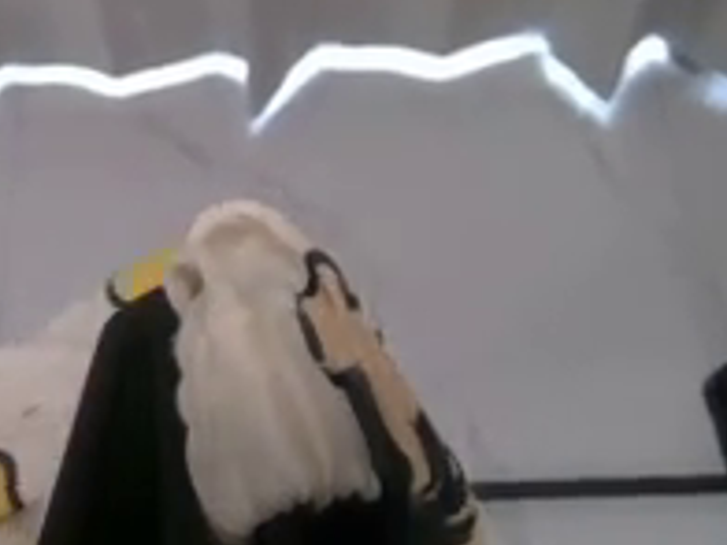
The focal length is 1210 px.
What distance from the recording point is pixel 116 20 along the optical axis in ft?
4.866

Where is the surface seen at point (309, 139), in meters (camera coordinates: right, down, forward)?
(-0.072, -0.164, 1.527)

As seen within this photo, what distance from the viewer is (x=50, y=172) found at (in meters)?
1.480

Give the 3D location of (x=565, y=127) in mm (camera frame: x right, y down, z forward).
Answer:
(233, -172, 1559)

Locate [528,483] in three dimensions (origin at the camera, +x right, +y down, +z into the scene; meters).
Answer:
(0.160, 0.216, 1.265)

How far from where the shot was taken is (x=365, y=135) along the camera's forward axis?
153.6 cm

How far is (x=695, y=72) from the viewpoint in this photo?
1611 mm

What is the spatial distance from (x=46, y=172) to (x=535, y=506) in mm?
706

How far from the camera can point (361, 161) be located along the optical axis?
1.513 m

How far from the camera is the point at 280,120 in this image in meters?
1.544

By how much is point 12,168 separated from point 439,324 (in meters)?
0.560

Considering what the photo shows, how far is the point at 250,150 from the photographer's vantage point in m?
1.515

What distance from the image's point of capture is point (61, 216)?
1.440 m

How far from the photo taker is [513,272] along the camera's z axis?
56.30 inches

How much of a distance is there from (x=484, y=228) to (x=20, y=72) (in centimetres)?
62.3
